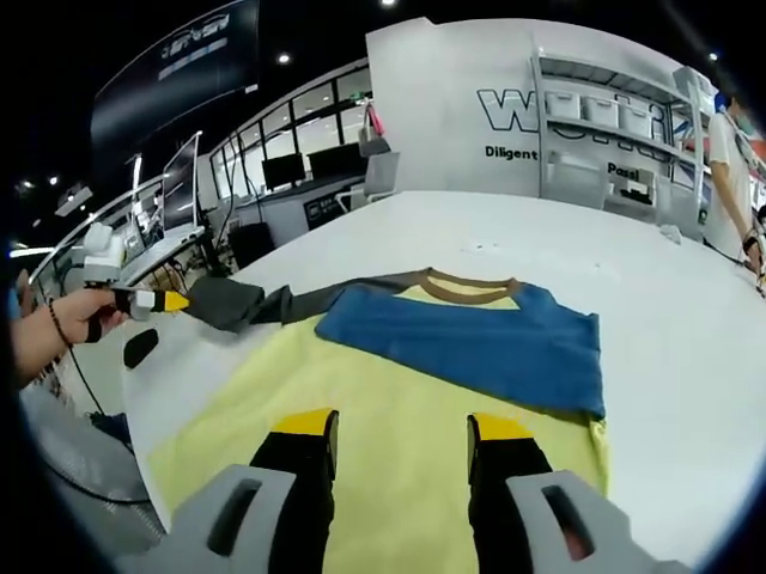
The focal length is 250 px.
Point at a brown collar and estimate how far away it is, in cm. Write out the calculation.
Position in the image: (506, 287)
Endpoints: (418, 282), (512, 294)
Size in the image = sqrt((512 - 418)^2 + (294 - 282)^2) = 95 px
Real size: about 12.4 cm
Distance = focal length * real size / size in the image = 250 * 12.4 / 95 = 32.6 cm
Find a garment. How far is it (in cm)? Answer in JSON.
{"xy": [400, 490], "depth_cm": 13.0}
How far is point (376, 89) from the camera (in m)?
2.03
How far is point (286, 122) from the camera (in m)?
3.40
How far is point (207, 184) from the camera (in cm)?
456.0
